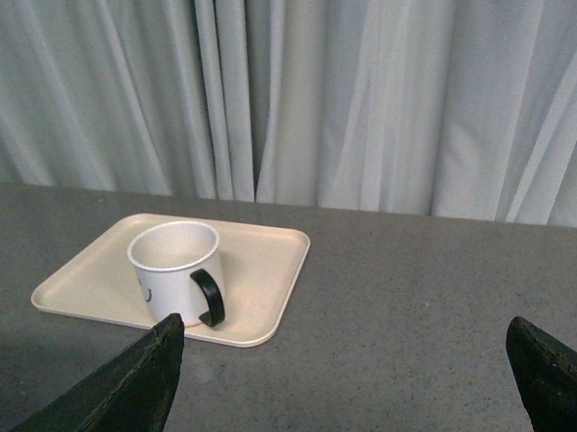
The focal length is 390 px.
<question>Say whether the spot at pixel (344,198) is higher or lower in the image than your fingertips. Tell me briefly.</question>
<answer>In the image, the spot at pixel (344,198) appears higher than the fingertips.</answer>
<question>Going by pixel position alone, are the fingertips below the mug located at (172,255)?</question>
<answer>Yes.</answer>
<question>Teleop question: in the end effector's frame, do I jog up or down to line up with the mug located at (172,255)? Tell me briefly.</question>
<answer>You'd move down.</answer>
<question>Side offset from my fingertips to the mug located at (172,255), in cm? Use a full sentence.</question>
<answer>Measured left/right from the fingertips, the mug located at (172,255) sits 17 cm to the left.</answer>
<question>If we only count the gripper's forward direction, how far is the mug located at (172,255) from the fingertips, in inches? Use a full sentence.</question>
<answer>The mug located at (172,255) lies ahead of the gripper tips, along the gripper axis, by 12 in.</answer>
